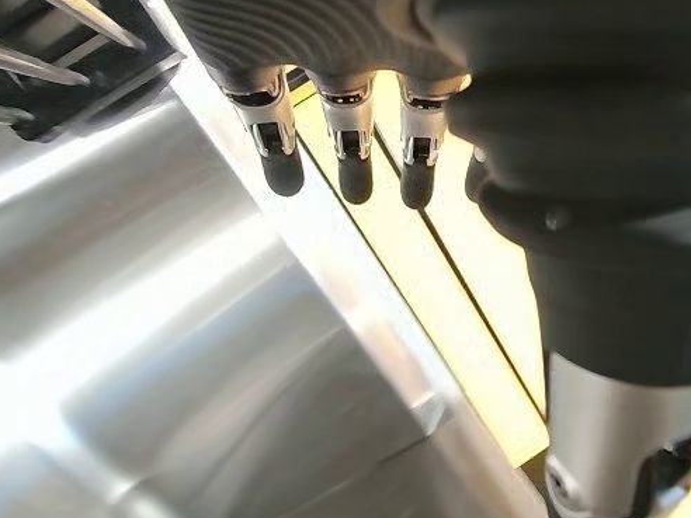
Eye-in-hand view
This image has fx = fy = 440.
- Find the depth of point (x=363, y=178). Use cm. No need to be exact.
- 18 cm
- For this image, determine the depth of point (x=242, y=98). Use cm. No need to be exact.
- 12 cm
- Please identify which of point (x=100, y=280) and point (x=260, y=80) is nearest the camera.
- point (x=260, y=80)
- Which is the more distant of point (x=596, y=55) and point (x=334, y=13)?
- point (x=334, y=13)
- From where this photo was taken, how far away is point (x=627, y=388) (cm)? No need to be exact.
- 6 cm
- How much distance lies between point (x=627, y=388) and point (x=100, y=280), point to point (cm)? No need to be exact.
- 28 cm
